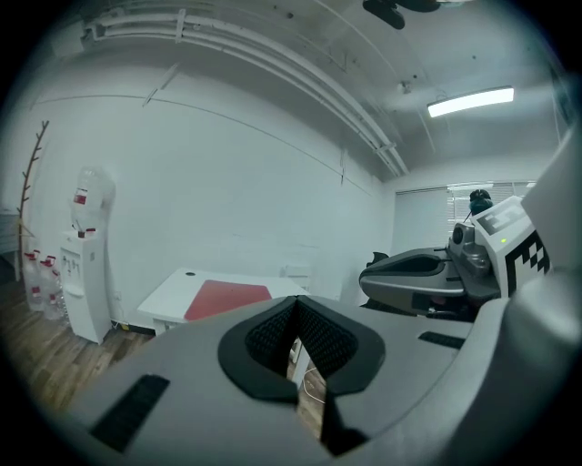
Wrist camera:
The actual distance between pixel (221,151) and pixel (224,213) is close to 0.5 meters.
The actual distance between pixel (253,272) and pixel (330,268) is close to 1.0 meters.
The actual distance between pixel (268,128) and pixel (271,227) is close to 1.0 meters.
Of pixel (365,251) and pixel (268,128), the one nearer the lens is pixel (268,128).
